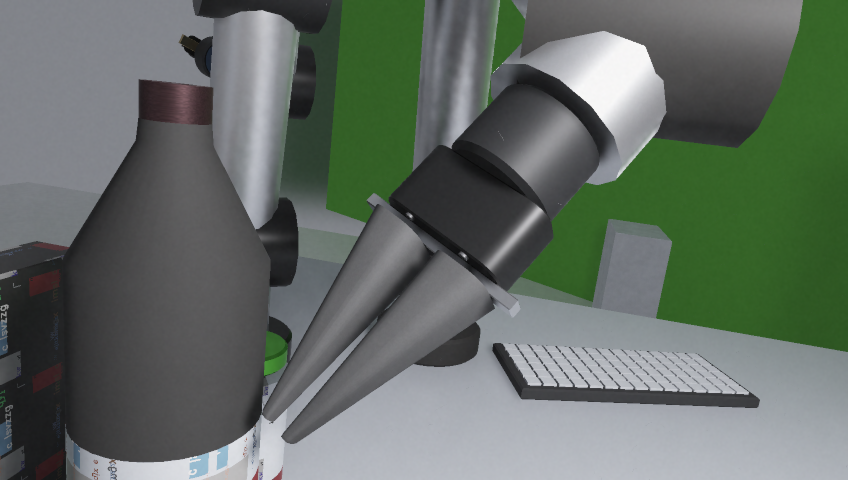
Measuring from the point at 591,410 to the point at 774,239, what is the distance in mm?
3122

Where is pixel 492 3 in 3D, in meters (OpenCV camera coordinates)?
(0.071, -0.244, 0.621)

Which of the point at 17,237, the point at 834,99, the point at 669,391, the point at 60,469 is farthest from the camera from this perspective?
the point at 17,237

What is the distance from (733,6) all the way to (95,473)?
0.337 meters

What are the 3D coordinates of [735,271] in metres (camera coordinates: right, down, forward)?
(1.775, 0.179, 3.430)

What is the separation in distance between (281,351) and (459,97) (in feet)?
1.132

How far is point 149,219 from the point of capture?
0.797 feet

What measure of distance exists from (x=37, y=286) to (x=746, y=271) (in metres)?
3.644

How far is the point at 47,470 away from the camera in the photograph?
1.400 feet

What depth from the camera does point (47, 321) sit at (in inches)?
15.94

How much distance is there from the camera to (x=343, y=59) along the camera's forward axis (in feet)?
18.925

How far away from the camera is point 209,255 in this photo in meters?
0.250

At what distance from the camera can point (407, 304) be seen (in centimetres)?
25.8

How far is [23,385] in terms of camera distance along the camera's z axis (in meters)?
0.394

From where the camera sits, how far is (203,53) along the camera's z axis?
88.7 cm

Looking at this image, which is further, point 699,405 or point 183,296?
point 699,405

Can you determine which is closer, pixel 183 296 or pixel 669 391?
pixel 183 296
